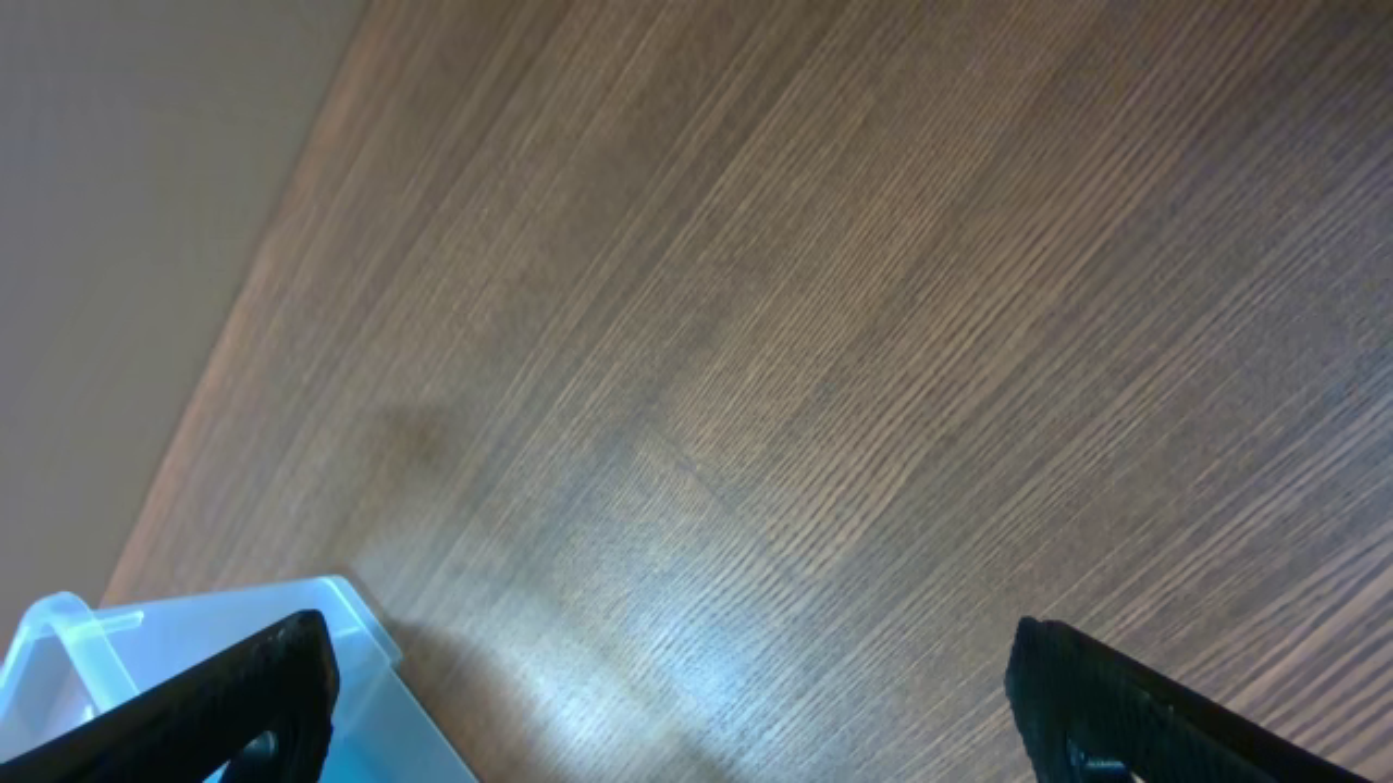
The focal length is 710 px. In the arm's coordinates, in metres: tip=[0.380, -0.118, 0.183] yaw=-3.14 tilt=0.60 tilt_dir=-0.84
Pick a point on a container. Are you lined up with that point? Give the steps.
Container: pixel (90, 655)
Spot straight below the gripper: (903, 485)
Offset right in the picture ≈ -0.301 m
Offset up in the picture ≈ -0.074 m
Picture right, in the arm's axes = (cos(yaw), sin(yaw)) = (cos(-3.14), sin(-3.14)) = (-1.000, -0.002)
Picture up, in the arm's axes = (-sin(yaw), cos(yaw)) = (0.002, -1.000)
Move = offset right * picture right + offset up * picture up = -0.301 * (-1.000, -0.002) + (-0.074) * (0.002, -1.000) = (0.301, 0.075) m
Goal = tip + move = (0.380, -0.118) + (0.301, 0.075) = (0.681, -0.043) m
Distance to move = sqrt(0.301^2 + 0.075^2) = 0.310 m
Lined up (within 0.02 m)? 0.310 >= 0.02, so no
